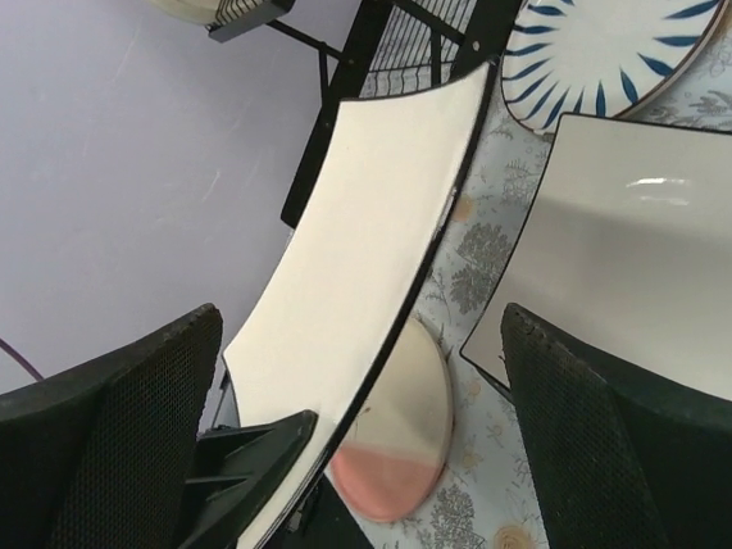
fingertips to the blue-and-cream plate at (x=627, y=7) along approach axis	33 centimetres.
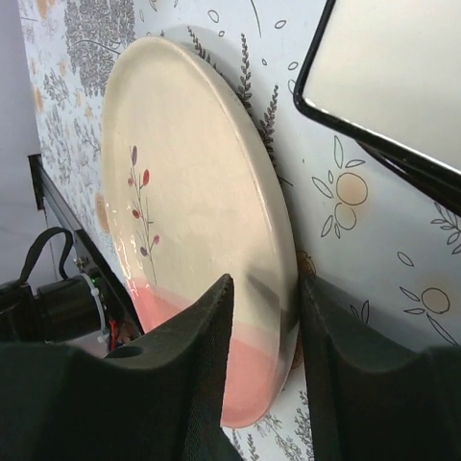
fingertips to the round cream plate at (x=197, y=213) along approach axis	5 centimetres.
